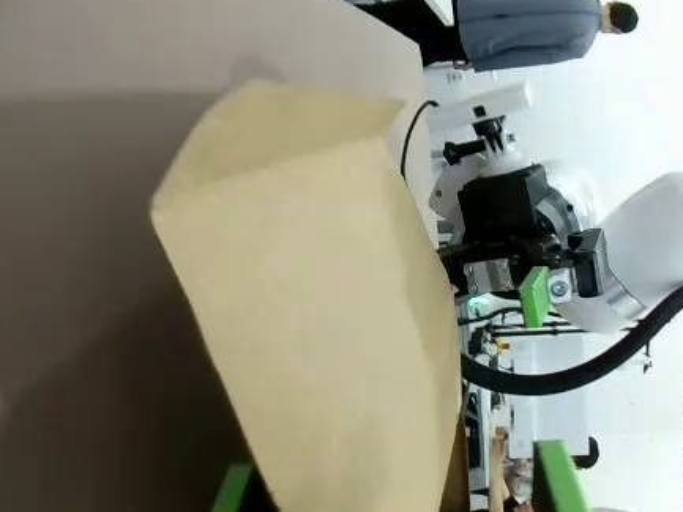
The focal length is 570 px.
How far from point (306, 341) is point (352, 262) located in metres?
0.05

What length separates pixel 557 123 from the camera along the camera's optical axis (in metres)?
3.61

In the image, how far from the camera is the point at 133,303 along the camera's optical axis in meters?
0.18

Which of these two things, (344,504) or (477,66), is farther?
(477,66)

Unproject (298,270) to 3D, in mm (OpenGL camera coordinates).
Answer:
(-11, -3, -141)

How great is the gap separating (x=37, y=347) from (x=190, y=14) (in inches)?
5.83

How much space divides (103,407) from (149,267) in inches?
2.05

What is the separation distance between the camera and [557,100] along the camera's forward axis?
11.731 feet

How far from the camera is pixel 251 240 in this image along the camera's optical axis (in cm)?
12.0

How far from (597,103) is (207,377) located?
12.691 feet

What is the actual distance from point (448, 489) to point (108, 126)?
317mm

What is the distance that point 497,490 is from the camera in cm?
249.1

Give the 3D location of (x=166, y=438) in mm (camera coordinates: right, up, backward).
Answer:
(-65, -65, -193)

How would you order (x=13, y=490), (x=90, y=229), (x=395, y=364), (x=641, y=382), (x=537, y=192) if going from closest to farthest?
1. (x=13, y=490)
2. (x=90, y=229)
3. (x=395, y=364)
4. (x=537, y=192)
5. (x=641, y=382)

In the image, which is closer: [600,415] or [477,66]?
[477,66]

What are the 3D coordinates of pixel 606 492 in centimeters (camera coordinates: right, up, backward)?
(154.8, -137.6, -289.7)

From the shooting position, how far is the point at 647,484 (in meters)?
2.87

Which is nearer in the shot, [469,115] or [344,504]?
[344,504]

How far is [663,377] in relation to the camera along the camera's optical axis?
9.558 ft

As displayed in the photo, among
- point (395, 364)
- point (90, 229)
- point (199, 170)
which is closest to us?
point (199, 170)

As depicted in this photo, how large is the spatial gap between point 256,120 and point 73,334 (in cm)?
8.8

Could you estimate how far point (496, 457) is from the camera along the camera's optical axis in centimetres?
248.7

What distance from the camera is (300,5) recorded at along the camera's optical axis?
335 millimetres
